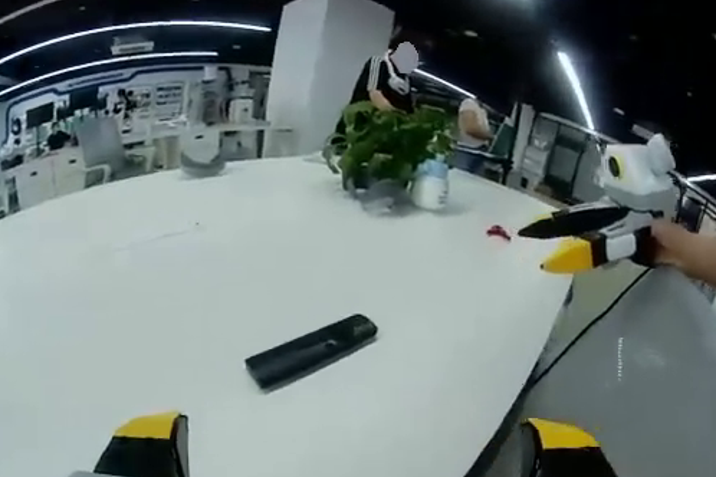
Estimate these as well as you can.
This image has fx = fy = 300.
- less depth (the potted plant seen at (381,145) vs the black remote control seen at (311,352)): The black remote control
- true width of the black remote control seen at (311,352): 3.8 centimeters
